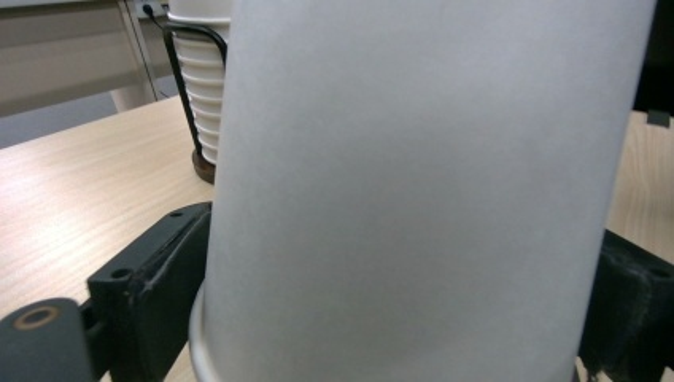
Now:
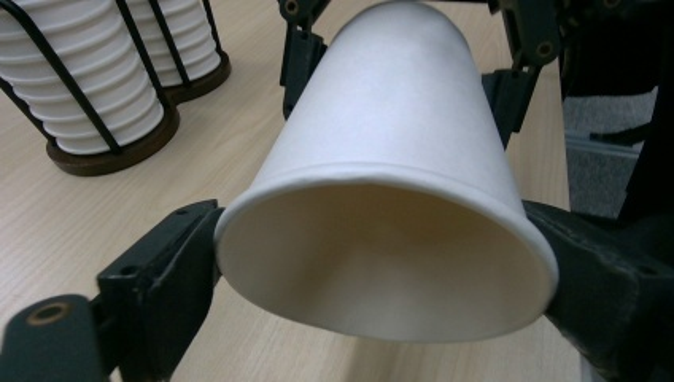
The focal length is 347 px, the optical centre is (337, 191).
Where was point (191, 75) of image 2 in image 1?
hidden
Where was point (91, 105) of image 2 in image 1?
hidden
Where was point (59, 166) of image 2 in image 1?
[197, 171]
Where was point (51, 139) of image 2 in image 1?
[198, 147]
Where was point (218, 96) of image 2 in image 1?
hidden
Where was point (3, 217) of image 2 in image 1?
[146, 202]
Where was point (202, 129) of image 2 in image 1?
hidden
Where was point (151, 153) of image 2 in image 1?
hidden
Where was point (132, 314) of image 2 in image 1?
on the gripper
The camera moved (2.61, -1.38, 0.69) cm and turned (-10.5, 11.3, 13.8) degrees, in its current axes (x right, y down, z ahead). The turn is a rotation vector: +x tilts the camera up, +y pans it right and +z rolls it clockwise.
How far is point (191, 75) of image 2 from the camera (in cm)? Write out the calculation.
Same point in image 1: hidden, so can't triangulate
Depth by eye ≈ 33.0 cm
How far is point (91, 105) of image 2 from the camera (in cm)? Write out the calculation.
Same point in image 1: hidden, so can't triangulate
Depth by eye ≈ 23.7 cm
